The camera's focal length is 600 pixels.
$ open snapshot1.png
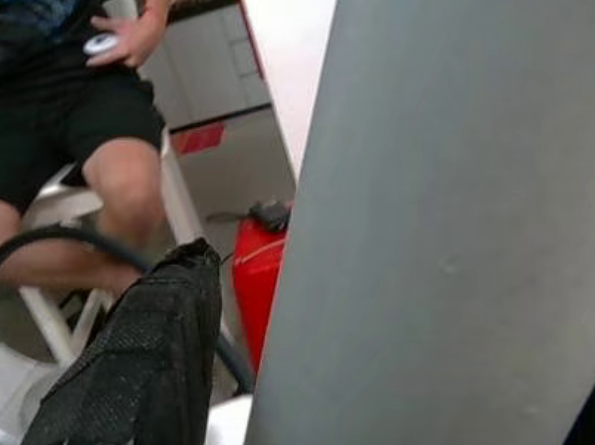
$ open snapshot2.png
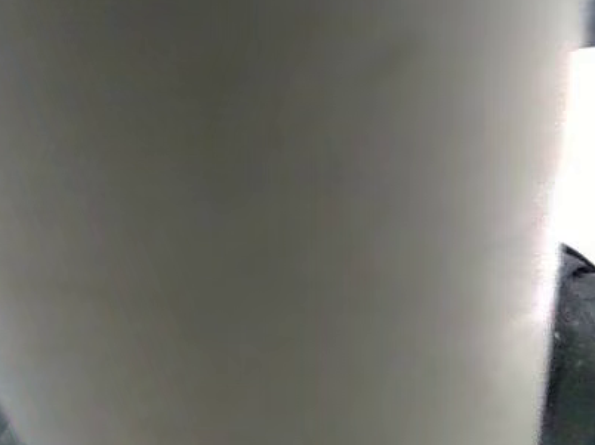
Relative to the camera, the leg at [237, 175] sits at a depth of 4.1 cm.
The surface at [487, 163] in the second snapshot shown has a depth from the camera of 4.5 cm.
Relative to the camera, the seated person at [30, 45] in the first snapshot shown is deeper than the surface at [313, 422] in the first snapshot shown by 107.4 cm.
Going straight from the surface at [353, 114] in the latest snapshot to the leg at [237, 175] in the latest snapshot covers 0.9 cm.
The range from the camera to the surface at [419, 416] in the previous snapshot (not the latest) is 6.1 cm.
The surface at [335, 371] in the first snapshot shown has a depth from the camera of 6.4 cm.
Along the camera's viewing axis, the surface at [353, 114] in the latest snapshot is 3.9 cm out.
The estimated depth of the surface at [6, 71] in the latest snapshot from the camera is 3.7 cm.
